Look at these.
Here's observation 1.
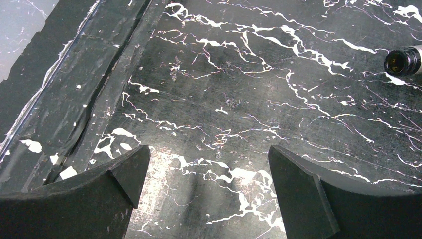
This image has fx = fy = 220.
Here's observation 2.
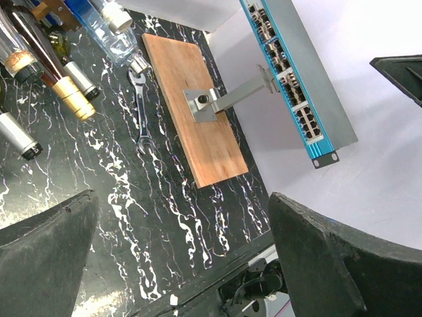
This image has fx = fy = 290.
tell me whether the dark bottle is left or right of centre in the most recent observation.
Left.
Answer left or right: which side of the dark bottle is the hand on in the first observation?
Left.
